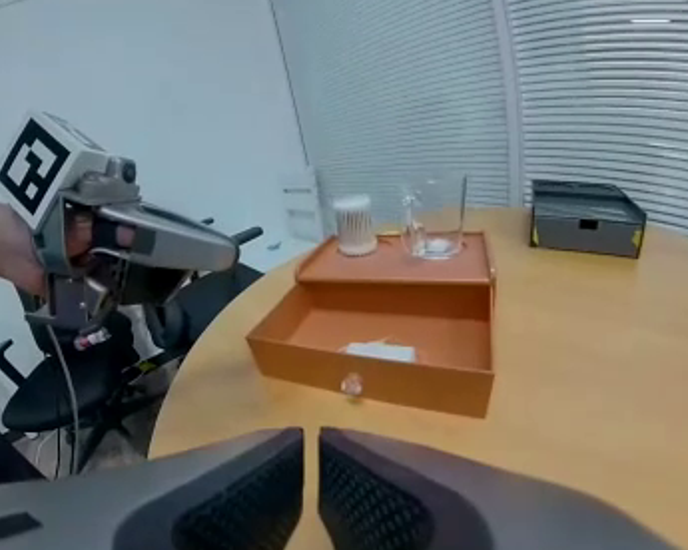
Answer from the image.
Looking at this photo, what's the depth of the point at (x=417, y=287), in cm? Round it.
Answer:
35 centimetres.
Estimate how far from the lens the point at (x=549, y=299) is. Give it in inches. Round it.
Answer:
15 inches.
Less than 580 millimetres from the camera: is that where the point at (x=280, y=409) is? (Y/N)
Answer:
Y.
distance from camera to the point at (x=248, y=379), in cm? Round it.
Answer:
33 centimetres.
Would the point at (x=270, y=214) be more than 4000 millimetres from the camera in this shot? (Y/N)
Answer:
N.
